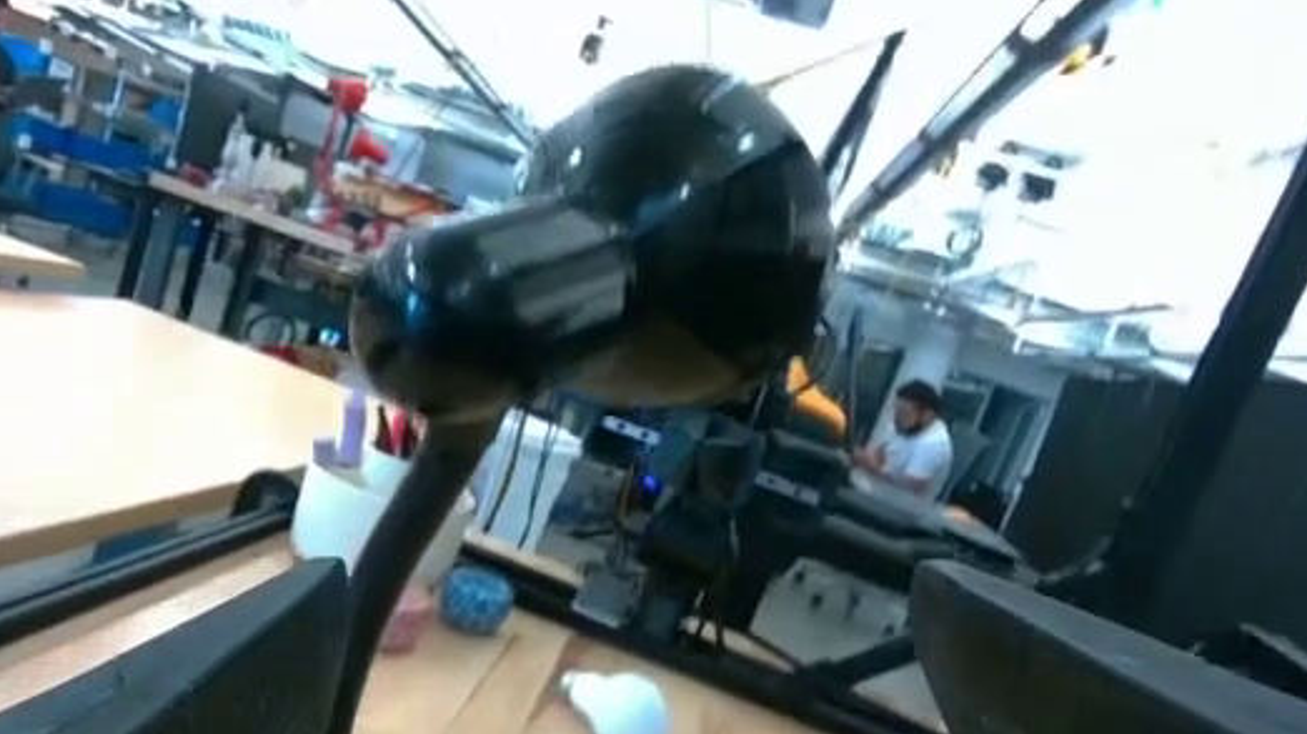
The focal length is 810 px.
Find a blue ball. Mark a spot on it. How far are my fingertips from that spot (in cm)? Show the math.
Where the fingertips would meet: pixel (635, 595), depth ≈ 11.0 cm
Blue ball: pixel (474, 597), depth ≈ 72.1 cm
Ahead = object depth - fingertip depth = 72.1 - 11.0 = 61.1 cm
Right of the fingertips ≈ -8.6 cm
Down from the fingertips ≈ 10.9 cm
Total distance = √(ahead² + right² + down²) = √(61.1² + (-8.6)² + 10.9²) = 62.7 cm
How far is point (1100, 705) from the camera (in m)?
0.074
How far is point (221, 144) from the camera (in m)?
3.565
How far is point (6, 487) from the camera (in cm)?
67.0
